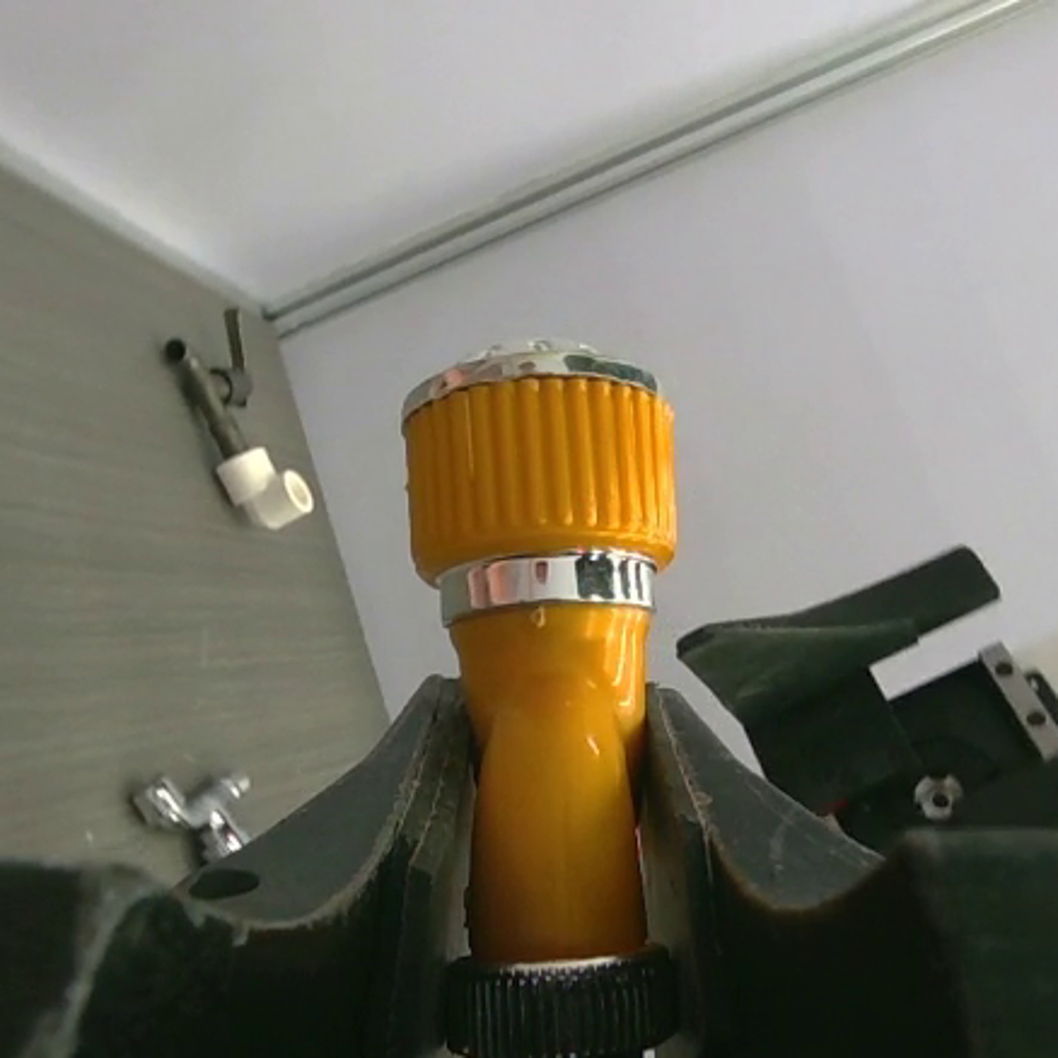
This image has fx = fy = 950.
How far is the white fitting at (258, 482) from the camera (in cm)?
66.2
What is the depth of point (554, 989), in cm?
9.6
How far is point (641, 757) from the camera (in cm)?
12.1
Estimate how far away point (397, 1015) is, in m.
0.07
